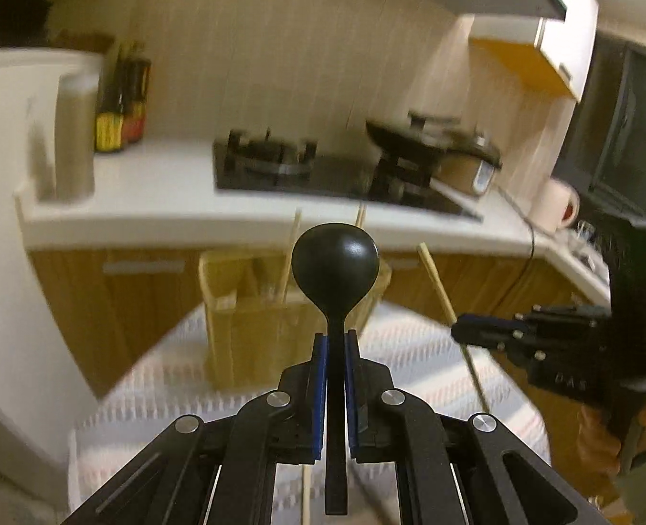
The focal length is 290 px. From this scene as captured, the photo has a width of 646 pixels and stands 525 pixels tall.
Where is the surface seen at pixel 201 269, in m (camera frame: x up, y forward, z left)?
(-0.005, 0.243, 0.107)

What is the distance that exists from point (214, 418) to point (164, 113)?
858mm

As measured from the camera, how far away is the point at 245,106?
2.681ft

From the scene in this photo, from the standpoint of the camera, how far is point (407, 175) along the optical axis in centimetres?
82.7

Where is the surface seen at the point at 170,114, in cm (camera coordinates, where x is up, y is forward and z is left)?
(45.7, 73.7, 47.4)

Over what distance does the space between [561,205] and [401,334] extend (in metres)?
1.028

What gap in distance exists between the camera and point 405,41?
0.830 m

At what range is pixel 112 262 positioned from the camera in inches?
14.55

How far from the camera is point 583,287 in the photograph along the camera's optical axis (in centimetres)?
71.0

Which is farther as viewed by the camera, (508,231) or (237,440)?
(508,231)

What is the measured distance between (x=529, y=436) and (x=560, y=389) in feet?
1.092

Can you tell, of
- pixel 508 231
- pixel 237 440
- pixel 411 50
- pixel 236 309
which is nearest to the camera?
pixel 237 440

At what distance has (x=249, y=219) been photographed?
418 millimetres

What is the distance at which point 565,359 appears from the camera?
0.373 ft

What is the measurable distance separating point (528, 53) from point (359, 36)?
66.7cm

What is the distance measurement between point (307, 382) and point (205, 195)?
0.425m

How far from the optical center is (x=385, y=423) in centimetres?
7.0

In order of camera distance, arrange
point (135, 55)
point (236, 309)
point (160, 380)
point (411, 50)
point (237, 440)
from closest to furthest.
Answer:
point (237, 440), point (236, 309), point (160, 380), point (135, 55), point (411, 50)

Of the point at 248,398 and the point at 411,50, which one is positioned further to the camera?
the point at 411,50

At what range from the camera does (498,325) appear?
167 millimetres

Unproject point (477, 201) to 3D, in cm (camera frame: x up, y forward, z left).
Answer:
(23.5, 99.3, -58.6)

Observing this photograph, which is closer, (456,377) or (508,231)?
(456,377)

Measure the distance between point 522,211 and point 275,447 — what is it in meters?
1.391
